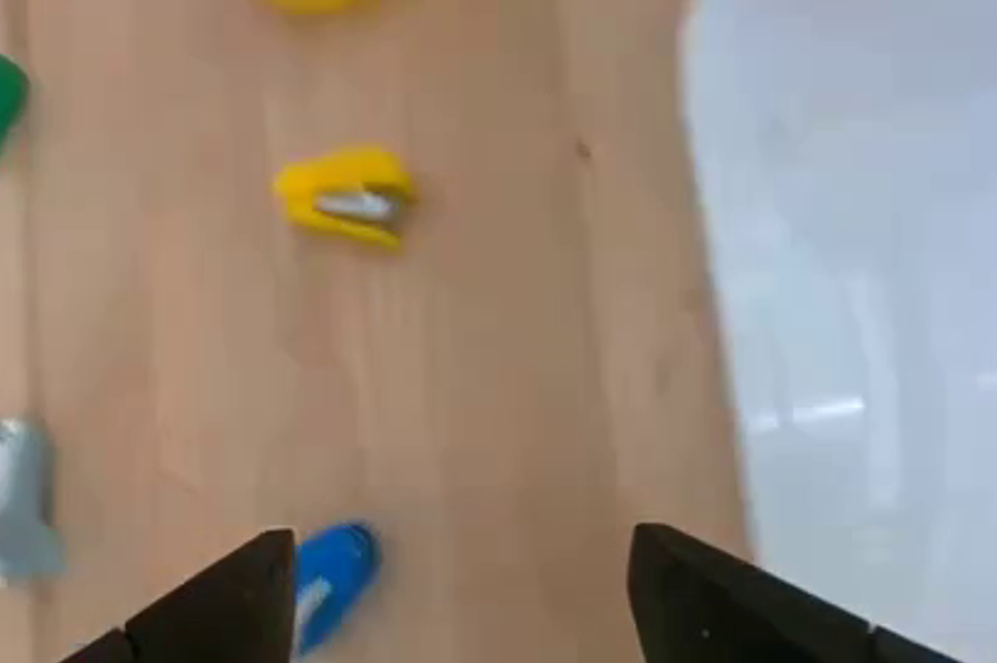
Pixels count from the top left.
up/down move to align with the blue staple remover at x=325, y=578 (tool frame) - 5.9 cm down
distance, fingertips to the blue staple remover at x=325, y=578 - 11.1 cm
